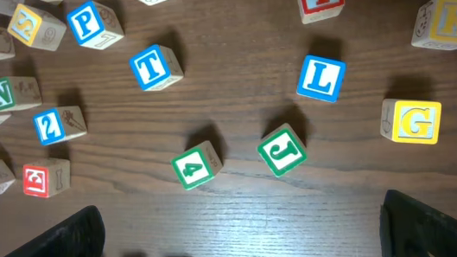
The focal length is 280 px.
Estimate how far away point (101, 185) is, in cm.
29.4
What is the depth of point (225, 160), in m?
0.26
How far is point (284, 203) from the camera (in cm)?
25.5
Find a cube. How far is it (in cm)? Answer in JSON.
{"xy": [450, 16], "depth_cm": 18.7}
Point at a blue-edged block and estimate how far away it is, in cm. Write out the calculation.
Pixel: (324, 70)
Edge pixels: (300, 73), (342, 83)
Size in pixels = √((342 − 300)² + (83 − 73)²) = 43 px
Actual size ≈ 3.1 cm
Depth = focal length × actual size ÷ size in pixels = 280 × 3.1 ÷ 43 = 20.2 cm
